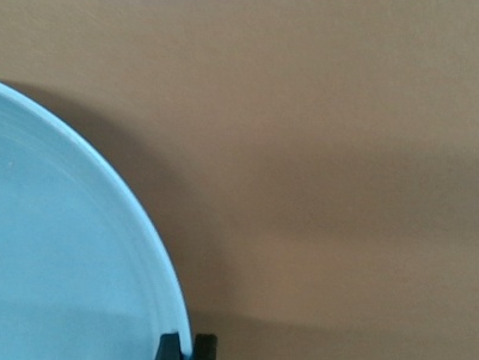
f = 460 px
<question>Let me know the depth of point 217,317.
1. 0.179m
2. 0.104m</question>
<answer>1</answer>
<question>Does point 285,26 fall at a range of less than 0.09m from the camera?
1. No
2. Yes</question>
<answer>1</answer>
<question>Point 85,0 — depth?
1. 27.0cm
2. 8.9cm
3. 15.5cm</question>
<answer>3</answer>
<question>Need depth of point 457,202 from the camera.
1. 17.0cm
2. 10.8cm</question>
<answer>1</answer>
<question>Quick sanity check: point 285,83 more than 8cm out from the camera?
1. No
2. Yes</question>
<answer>2</answer>
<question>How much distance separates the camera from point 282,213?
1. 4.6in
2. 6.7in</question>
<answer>2</answer>
